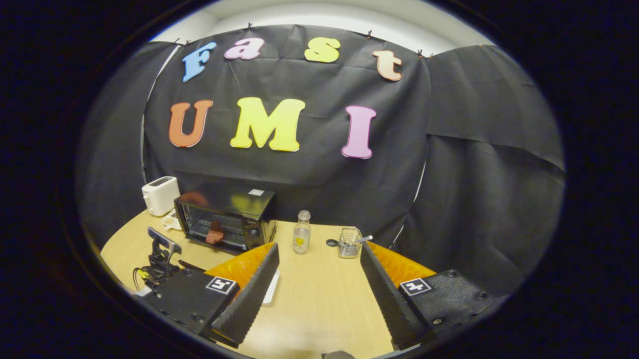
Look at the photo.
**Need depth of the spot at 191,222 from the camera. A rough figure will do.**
46 cm

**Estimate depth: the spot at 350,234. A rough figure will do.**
60 cm

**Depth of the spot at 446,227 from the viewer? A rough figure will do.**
60 cm

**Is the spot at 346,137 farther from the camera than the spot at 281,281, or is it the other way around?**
The spot at 346,137

